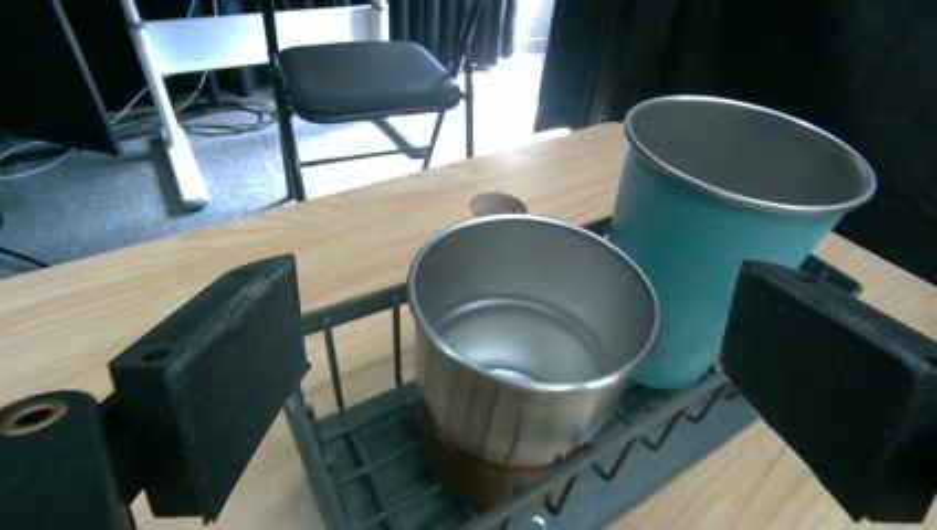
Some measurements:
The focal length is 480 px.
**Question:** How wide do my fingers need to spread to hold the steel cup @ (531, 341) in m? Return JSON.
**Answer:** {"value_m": 0.072}

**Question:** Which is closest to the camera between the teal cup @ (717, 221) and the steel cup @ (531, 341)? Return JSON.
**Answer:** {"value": "teal cup"}

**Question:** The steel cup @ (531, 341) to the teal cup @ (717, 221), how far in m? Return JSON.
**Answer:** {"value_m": 0.080}

